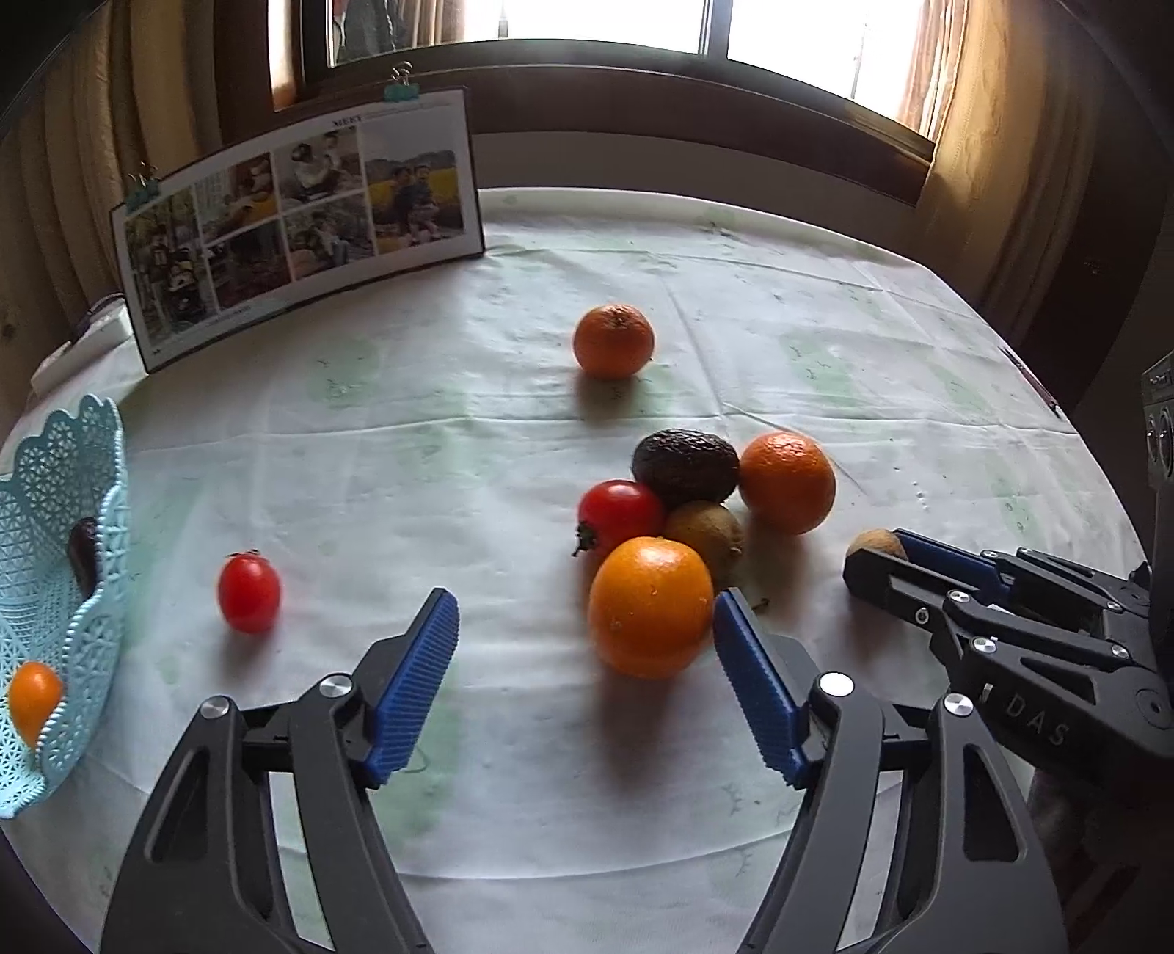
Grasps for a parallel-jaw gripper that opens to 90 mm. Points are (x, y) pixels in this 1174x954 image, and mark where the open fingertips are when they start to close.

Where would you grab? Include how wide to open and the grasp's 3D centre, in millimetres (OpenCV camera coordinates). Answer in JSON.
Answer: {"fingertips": [[200, 586], [338, 603]], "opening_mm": 68, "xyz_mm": [-115, 41, 128]}

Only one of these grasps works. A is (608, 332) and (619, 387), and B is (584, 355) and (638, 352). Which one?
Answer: A

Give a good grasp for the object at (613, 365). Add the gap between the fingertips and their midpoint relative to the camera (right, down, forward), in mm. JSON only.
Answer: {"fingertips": [[542, 359], [675, 350]], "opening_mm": 69, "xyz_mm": [15, -63, 217]}

